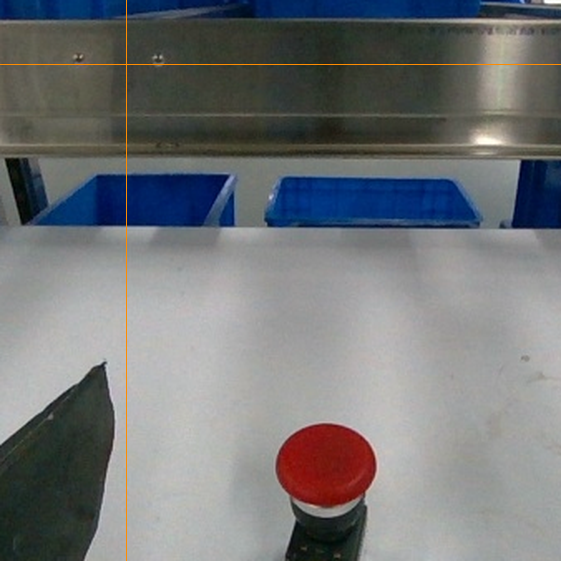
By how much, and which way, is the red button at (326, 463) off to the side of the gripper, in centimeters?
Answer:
left: 0.5
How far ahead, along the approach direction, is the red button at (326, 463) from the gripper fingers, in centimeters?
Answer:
10.7
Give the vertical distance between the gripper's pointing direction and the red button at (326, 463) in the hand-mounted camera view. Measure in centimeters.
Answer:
down: 13.0
